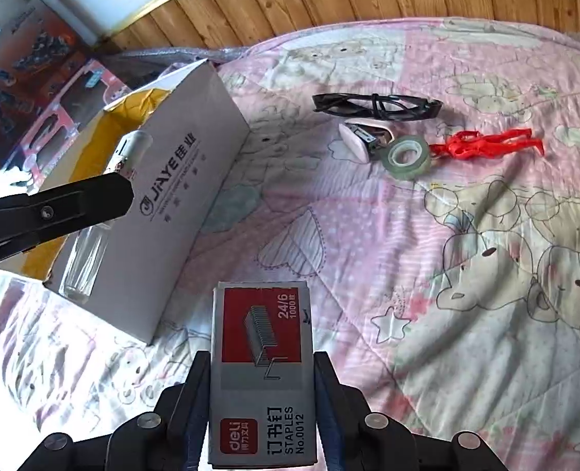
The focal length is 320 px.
From the camera's point of view, which is nearer: the spot at [280, 331] or the spot at [164, 306]? Tell me briefly.
=> Looks like the spot at [280, 331].
Distance of the spot at [415, 402] from the lens (centimetres)? Tell me briefly.
=> Looks like 16 centimetres.
Find how much deeper the spot at [164, 228] is than the spot at [508, 314] in this image. Report lengths in centimetres. Tell me briefly.
=> 11 centimetres more distance.
How far from the camera would you say the spot at [150, 173] is (centimetres)? Tell me briefly.
=> 26 centimetres from the camera.
Estimate the real-world distance between the spot at [164, 306] and the spot at [466, 418]. Report lengths in centimetres. Tell me briefly.
=> Close to 26 centimetres.
Under 6 centimetres from the camera, the spot at [466, 418]? Write 1 for yes and 0 for no.
=> 0
Measure how far the spot at [508, 314] and the spot at [150, 173] are from each other. Report lengths in centimetres. Tell me briefly.
=> ~31 centimetres
Could you work out the distance between the spot at [164, 228] and the spot at [280, 331] (centimetres)? Tell me briefly.
=> Just about 21 centimetres.
